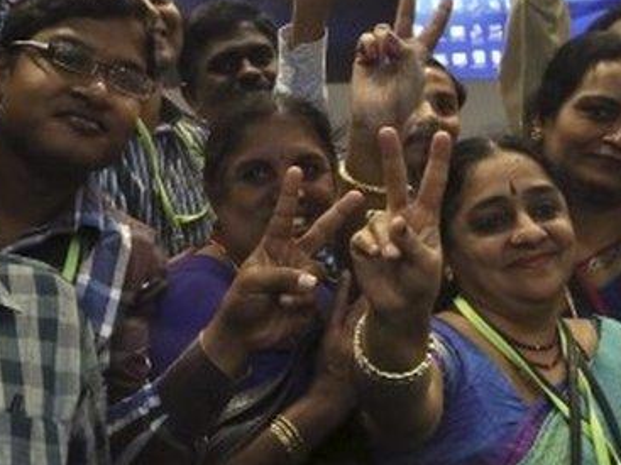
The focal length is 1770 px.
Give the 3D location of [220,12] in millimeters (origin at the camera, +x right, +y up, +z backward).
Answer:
(-167, 410, -3311)

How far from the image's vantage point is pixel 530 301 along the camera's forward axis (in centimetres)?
221

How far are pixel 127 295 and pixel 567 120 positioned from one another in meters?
0.79

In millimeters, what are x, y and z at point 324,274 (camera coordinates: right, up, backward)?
(18, -57, -2361)

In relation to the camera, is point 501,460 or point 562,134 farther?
point 562,134

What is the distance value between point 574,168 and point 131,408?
0.85 meters

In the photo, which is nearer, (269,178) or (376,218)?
(376,218)

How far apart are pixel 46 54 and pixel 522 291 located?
71 centimetres

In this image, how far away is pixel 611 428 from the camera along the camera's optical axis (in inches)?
85.7

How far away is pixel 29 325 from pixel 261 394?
1.10 ft

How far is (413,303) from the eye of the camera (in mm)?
1954

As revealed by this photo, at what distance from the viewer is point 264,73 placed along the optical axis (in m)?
3.24

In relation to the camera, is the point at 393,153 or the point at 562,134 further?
the point at 562,134

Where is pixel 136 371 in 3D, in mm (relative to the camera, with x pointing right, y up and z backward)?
(-213, -170, -2164)

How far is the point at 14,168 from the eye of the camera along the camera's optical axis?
2.33m

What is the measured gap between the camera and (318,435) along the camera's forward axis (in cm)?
212

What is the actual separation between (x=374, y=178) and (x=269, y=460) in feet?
1.62

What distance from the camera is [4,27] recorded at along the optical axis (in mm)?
2435

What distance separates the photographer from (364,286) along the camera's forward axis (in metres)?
1.98

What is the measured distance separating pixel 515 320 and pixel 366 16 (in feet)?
9.42

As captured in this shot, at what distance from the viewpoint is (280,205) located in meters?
2.08
